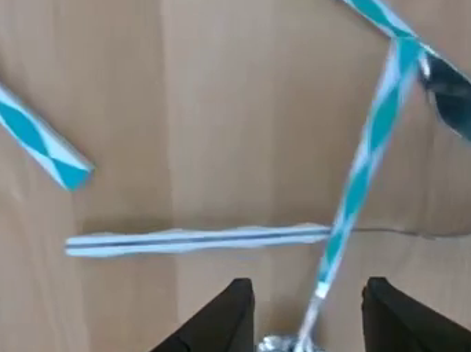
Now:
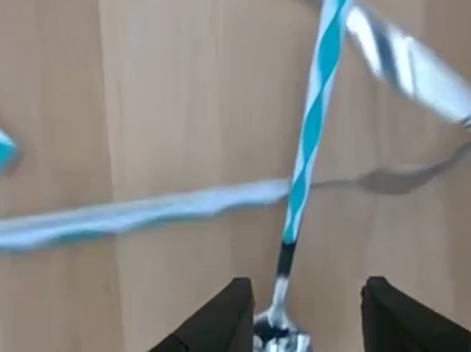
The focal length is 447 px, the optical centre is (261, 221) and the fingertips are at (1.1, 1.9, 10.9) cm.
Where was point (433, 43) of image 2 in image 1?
out of view
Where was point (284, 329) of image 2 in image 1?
[310, 346]
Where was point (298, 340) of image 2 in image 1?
out of view
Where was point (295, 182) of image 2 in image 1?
[335, 232]
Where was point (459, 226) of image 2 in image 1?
out of view
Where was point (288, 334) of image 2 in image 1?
[313, 349]
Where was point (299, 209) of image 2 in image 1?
[335, 255]
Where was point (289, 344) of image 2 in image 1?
out of view
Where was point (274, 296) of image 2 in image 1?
[305, 318]
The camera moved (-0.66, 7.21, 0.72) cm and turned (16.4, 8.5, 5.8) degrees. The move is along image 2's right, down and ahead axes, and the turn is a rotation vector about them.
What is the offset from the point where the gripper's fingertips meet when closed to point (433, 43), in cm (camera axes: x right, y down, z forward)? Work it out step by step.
In image 1: out of view, so can't triangulate
Estimated depth ≈ 19.6 cm
Right of the camera = (x - centre x) × depth / focal length = (433 - 261) × 19.6 / 447 = 7.5 cm
Down from the camera = (y - centre y) × depth / focal length = (43 - 221) × 19.6 / 447 = -7.8 cm
From the fingertips = (right, down, depth) - fingertips = (7.5, -7.8, 19.6) - (1.1, 1.9, 10.9) = (6.4, -9.7, 8.7) cm
Would closing now pinch that exact spot? no
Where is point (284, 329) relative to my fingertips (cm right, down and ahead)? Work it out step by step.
In image 1: (310, 346)
Lens distortion: small
Corrected for the turn = (310, 346) rotated by (-16.4, -8.5, -5.8) degrees = (266, 496)
Parallax in y = 496 - 329 = 167 px
Pixels from centre = 496 - 221 = 275 px
Depth = (focal length × move down - pixels from centre × move ahead) / parallax = (447 × 7.21 - 275 × 0.72) / 167 = (3222.87 - 198) / 167 = 3024.87 / 167 = 18.1 cm
Right of the camera = (x - centre x) × depth / focal length = (284 - 261) × 18.1 / 447 = 0.9 cm
Down from the camera = (y - centre y) × depth / focal length = (329 - 221) × 18.1 / 447 = 4.4 cm
From the fingertips = (right, down, depth) - fingertips = (0.9, 4.4, 18.1) - (1.1, 1.9, 10.9) = (-0.2, 2.5, 7.2) cm
Would closing now pinch that exact spot? no
